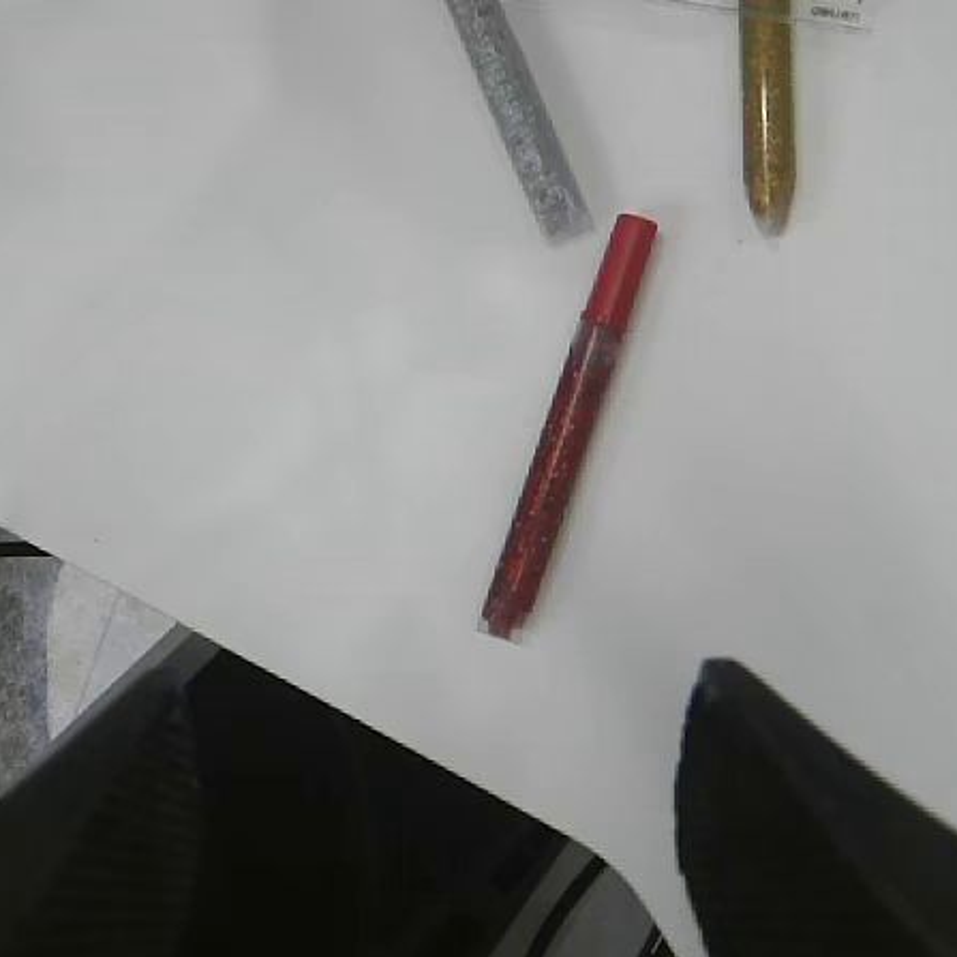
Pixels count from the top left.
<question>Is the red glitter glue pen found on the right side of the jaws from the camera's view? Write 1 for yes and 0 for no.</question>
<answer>1</answer>
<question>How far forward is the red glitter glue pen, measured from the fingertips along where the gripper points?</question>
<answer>The fingertips would draw level with the red glitter glue pen after a forward move of 19.2 centimetres.</answer>
